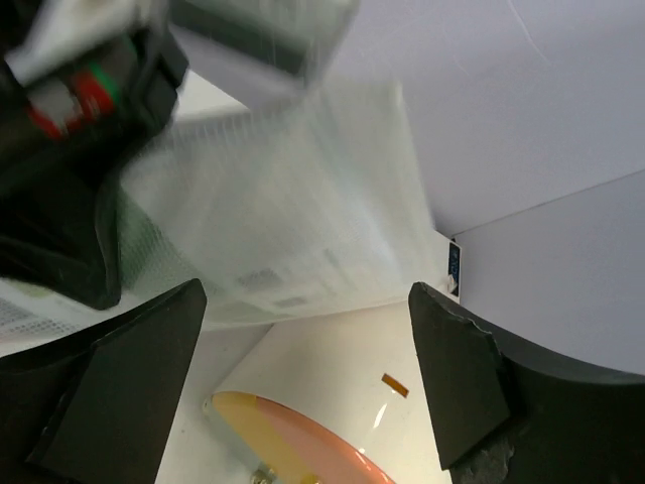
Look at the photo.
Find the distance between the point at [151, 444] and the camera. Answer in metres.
About 0.108 m.
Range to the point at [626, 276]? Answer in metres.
About 0.550 m.
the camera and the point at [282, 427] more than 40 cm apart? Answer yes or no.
No.
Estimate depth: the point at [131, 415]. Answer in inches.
About 3.8 in.
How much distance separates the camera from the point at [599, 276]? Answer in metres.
About 0.579 m.
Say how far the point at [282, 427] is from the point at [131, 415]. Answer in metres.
About 0.207 m.
